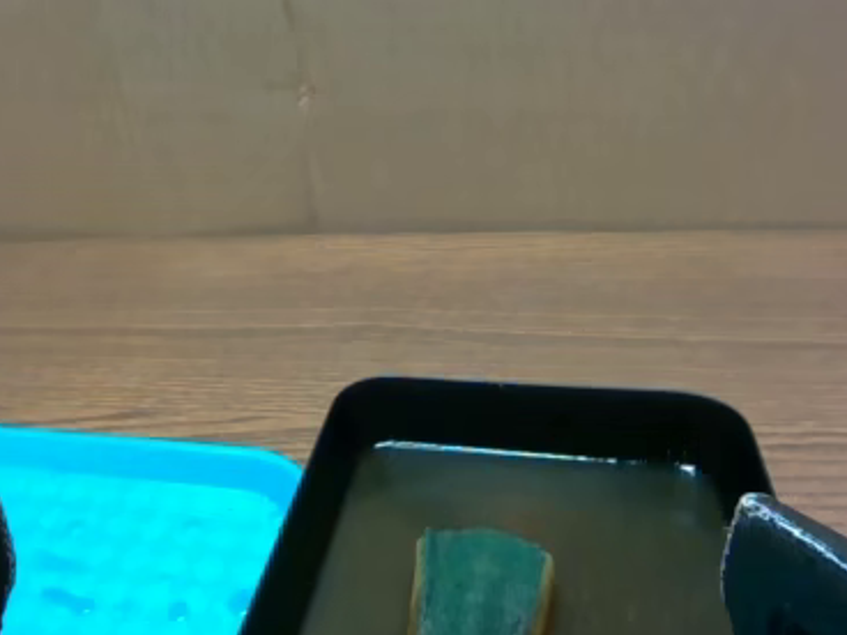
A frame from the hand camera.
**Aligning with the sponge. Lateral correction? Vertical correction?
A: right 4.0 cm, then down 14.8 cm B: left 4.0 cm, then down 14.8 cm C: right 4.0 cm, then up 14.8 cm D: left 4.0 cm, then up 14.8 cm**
A

